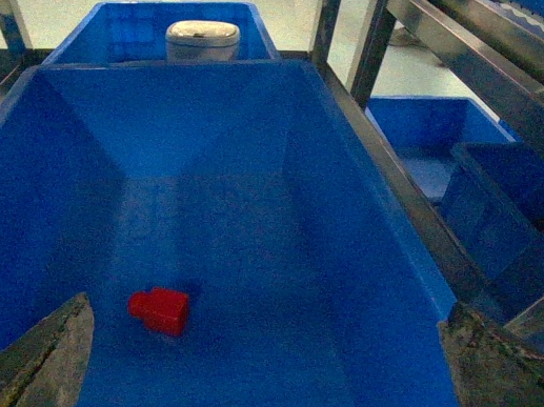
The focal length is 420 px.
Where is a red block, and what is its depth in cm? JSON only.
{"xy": [163, 310], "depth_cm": 40.7}
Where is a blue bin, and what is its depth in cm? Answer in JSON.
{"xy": [119, 32], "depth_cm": 91.1}
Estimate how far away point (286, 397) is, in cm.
38.0
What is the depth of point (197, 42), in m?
0.748
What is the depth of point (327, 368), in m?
0.401
